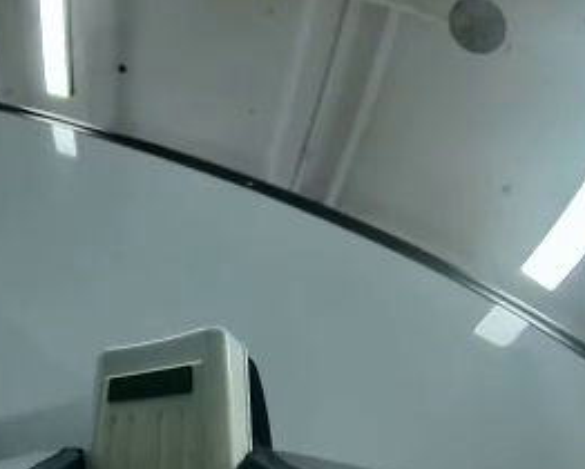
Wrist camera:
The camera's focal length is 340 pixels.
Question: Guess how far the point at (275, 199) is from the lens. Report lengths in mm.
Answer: Roughly 308 mm.

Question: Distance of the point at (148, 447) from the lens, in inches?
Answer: That's 3.0 in.

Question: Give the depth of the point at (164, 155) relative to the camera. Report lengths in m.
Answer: Its depth is about 0.327 m.

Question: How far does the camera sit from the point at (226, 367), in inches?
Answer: Somewhere near 3.6 in.

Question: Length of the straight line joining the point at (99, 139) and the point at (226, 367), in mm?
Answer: Roughly 338 mm.

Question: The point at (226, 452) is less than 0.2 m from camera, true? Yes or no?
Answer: yes

